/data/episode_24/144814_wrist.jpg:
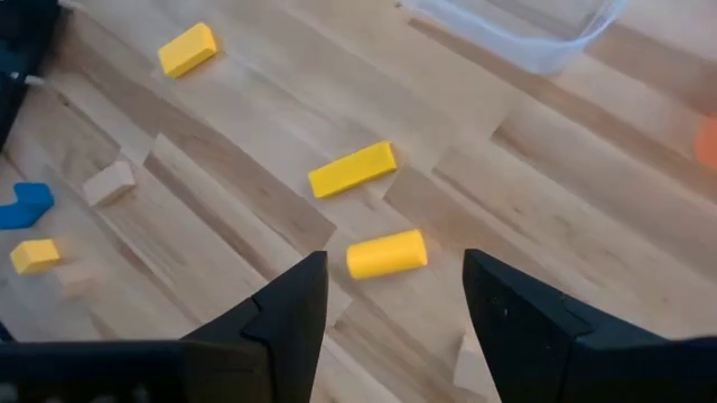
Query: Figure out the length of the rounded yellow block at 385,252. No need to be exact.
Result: 7 cm
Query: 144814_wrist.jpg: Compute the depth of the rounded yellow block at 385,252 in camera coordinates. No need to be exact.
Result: 29 cm
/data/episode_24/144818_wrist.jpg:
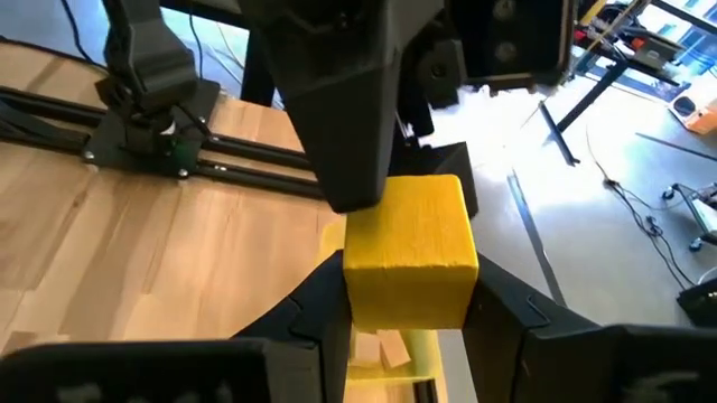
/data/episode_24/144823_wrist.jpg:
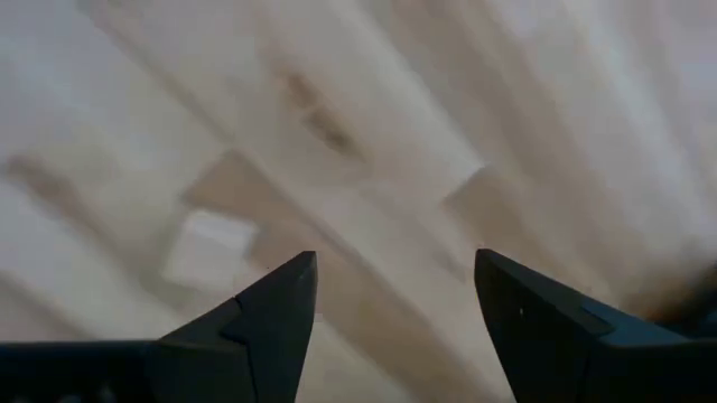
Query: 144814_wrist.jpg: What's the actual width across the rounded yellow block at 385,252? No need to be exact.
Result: 3 cm
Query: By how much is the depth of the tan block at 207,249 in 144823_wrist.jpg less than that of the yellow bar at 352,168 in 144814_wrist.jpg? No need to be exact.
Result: 12 cm
